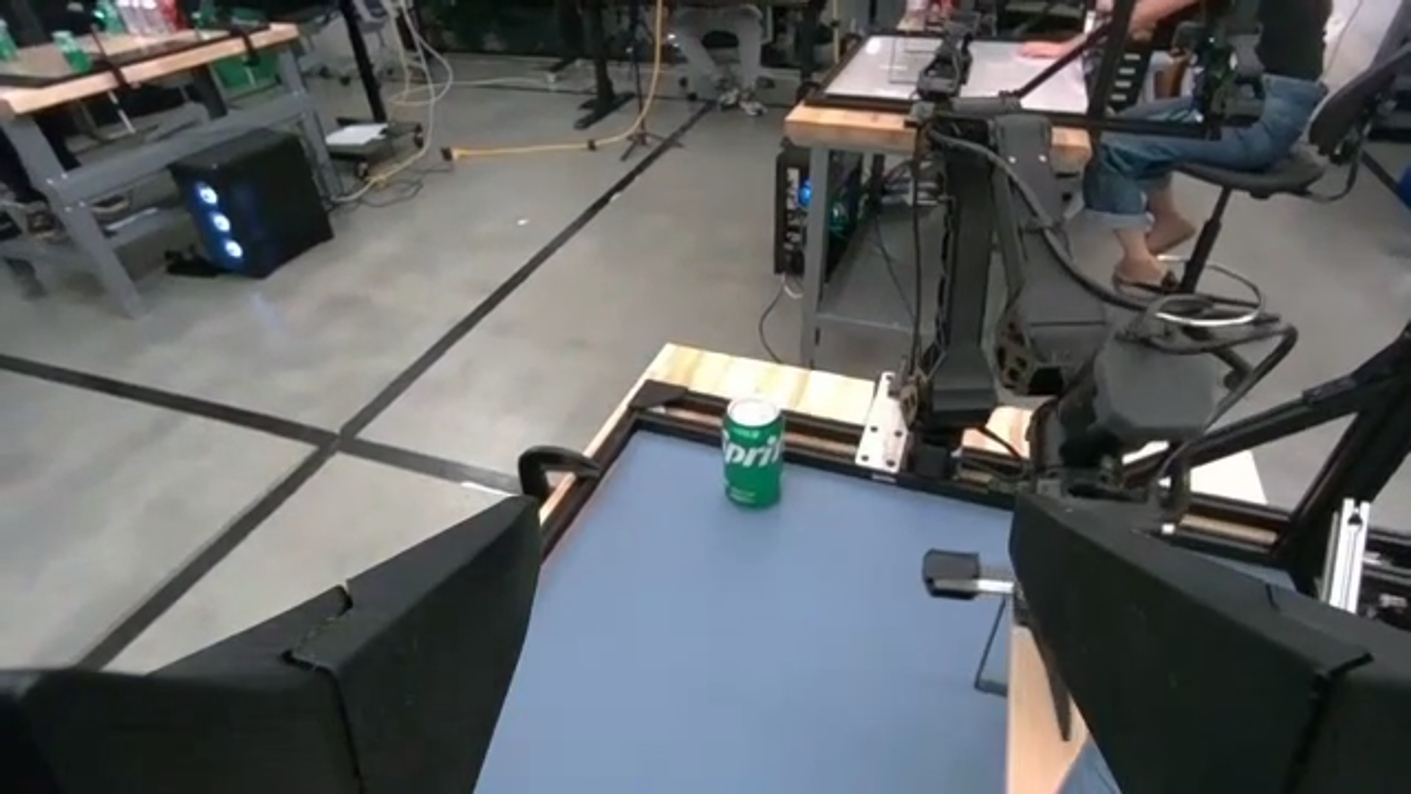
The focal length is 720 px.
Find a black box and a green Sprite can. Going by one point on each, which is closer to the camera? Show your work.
Black box: at (248, 186), depth ~ 288.2 cm
Green Sprite can: at (752, 433), depth ~ 72.7 cm
Compare the depths: 72.7 < 288.2
Answer: green Sprite can
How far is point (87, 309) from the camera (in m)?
2.869
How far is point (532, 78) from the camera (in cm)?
520.7
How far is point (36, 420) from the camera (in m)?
2.334
